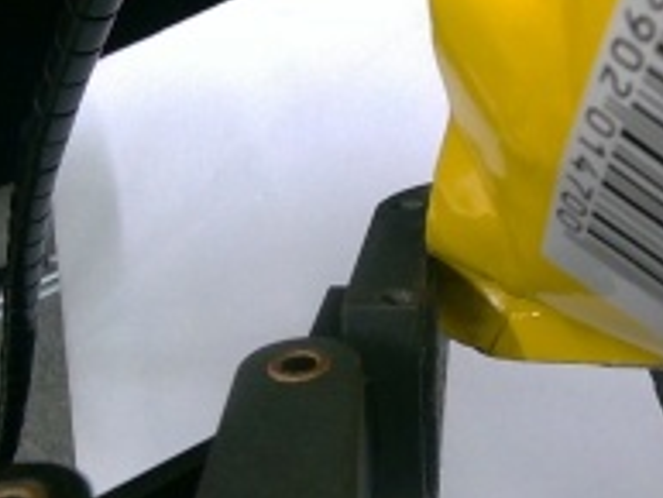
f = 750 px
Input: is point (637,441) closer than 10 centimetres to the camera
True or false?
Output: false
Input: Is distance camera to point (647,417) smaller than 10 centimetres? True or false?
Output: false
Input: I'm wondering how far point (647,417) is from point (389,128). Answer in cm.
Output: 15.6
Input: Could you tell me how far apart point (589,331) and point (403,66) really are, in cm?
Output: 26.3
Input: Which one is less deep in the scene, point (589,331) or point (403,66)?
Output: point (589,331)
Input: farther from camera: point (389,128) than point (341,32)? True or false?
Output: false
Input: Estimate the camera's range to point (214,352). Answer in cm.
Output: 27.3
